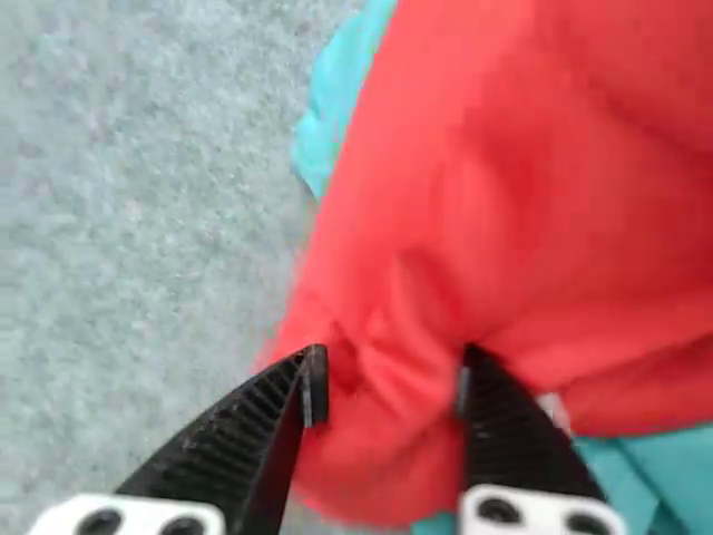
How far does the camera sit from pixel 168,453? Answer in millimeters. Roughly 88 millimeters
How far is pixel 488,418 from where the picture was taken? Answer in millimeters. Roughly 95 millimeters
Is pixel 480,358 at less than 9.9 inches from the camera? Yes
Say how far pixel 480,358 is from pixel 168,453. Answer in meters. Roughly 0.067 meters
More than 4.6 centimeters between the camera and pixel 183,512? Yes
